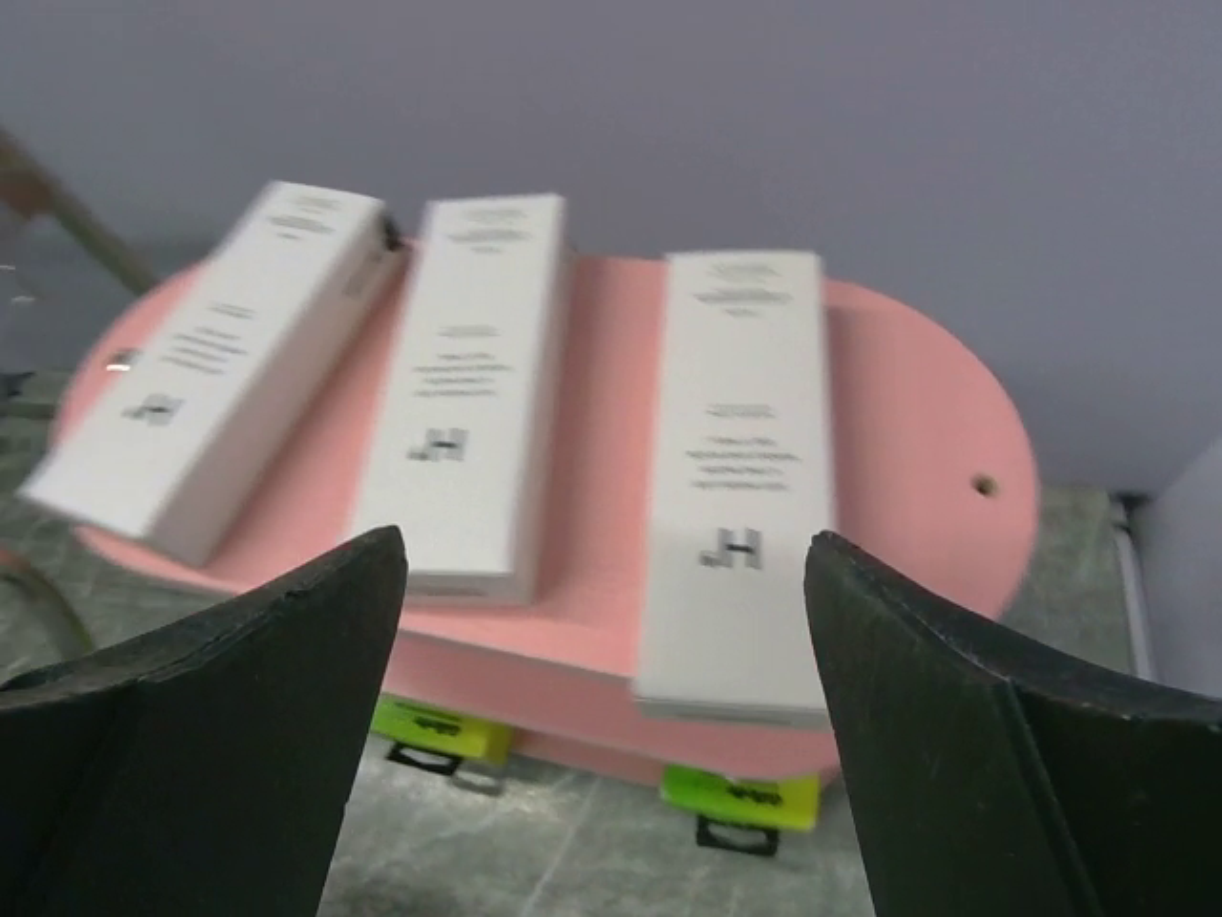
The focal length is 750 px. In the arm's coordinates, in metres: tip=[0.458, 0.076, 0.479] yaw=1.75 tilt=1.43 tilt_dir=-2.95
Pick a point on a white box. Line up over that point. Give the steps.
White box: at (163, 463)
Spot straight below the gripper: (636, 657)
Offset right in the picture ≈ -0.167 m
Offset up in the picture ≈ 0.073 m
Picture right, in the arm's axes = (cos(yaw), sin(yaw)) = (cos(1.75), sin(1.75)) = (-0.178, 0.984)
Picture up, in the arm's axes = (-sin(yaw), cos(yaw)) = (-0.984, -0.178)
Move = offset right × picture right + offset up × picture up = -0.167 × (-0.178, 0.984) + 0.073 × (-0.984, -0.178) = (-0.042, -0.177) m
Goal = tip + move = (0.458, 0.076) + (-0.042, -0.177) = (0.416, -0.101) m
Distance to move = √((-0.042)² + (-0.177)²) = 0.182 m
Lined up already (within 0.02 m)? 0.182 ≥ 0.02, so no
